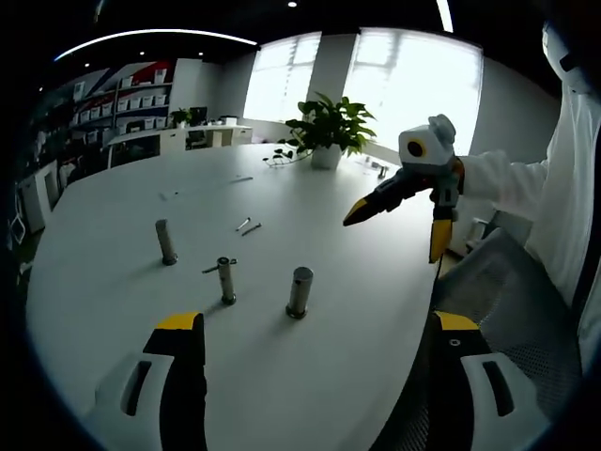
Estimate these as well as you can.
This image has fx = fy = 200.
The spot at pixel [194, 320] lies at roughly 3.2 inches from the camera.
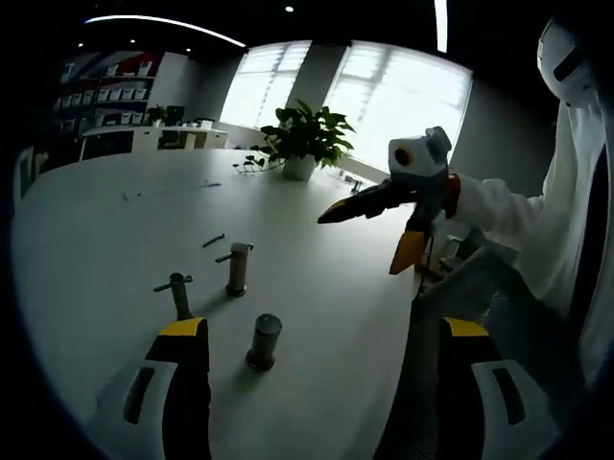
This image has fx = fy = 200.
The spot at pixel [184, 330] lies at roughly 2.9 inches from the camera.
